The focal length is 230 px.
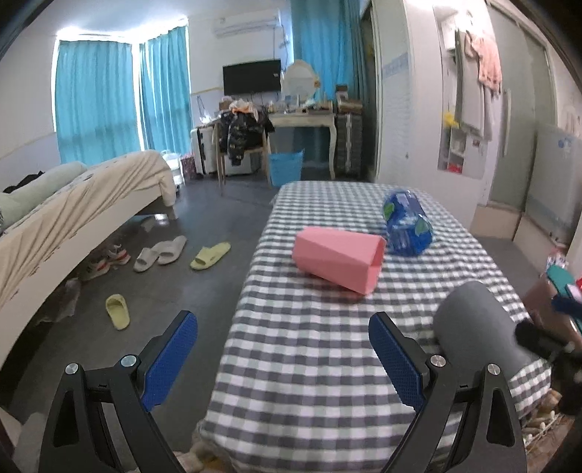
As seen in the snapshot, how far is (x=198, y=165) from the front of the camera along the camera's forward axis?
8.559 feet

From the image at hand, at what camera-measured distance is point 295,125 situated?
2.19 metres

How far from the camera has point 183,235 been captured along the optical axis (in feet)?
4.53

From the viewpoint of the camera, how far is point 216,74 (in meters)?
2.31

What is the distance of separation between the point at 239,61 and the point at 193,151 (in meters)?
1.32

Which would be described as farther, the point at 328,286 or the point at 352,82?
the point at 352,82

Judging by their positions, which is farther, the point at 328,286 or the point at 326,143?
the point at 326,143

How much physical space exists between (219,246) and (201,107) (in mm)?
2395

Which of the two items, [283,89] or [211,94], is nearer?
[283,89]

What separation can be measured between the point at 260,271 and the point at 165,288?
2.998ft

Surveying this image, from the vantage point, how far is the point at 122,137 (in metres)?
2.37

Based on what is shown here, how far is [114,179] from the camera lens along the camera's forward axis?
98.8 centimetres

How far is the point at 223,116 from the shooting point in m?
1.61

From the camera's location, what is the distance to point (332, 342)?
0.628ft

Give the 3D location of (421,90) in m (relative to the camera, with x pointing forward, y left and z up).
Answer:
(0.929, -0.736, 0.834)

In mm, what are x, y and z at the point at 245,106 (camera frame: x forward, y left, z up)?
(1562, 345, 1030)

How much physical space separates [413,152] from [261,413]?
4.580ft

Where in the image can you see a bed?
(69, 205)
